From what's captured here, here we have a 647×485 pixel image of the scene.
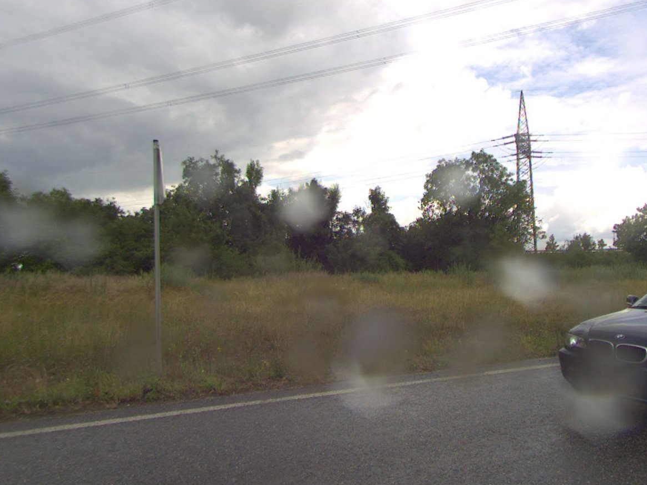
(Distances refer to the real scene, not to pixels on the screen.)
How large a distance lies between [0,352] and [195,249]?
2732 centimetres

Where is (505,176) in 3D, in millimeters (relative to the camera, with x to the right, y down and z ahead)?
(19057, -6669, 57280)

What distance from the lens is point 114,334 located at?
1014 cm

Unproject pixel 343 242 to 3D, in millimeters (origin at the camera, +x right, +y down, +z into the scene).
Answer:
(1582, 24, 43544)

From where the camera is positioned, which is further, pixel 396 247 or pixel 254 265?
pixel 396 247

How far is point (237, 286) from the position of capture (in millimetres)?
24517

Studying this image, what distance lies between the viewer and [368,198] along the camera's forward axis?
53.7 m

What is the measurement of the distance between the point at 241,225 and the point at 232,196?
14.9ft

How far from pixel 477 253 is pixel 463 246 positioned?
80.0 inches

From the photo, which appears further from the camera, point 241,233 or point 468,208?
point 468,208

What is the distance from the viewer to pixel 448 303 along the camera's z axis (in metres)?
20.2

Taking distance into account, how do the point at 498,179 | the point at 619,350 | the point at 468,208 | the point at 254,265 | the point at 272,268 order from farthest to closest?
the point at 498,179 → the point at 468,208 → the point at 254,265 → the point at 272,268 → the point at 619,350

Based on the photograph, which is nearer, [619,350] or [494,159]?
[619,350]

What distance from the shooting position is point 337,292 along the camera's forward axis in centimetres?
2370

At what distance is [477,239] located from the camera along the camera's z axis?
5586 centimetres

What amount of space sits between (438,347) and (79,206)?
41.4 meters

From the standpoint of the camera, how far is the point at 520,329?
433 inches

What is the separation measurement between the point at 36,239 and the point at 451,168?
38403 mm

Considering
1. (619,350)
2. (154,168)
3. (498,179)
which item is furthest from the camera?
(498,179)

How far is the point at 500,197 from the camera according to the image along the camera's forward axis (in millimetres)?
55802

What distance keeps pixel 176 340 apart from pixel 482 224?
47665 millimetres

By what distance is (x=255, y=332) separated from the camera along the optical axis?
10.7 meters

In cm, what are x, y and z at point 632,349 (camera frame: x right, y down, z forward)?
(322, 107, 568)
